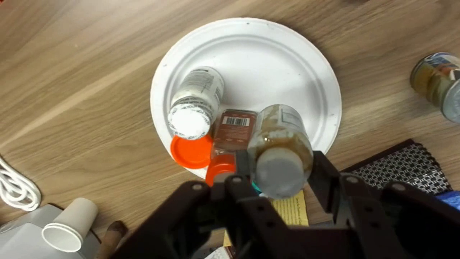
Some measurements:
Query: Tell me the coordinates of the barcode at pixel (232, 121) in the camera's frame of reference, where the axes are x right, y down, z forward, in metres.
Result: (0.001, -0.011, 0.297)
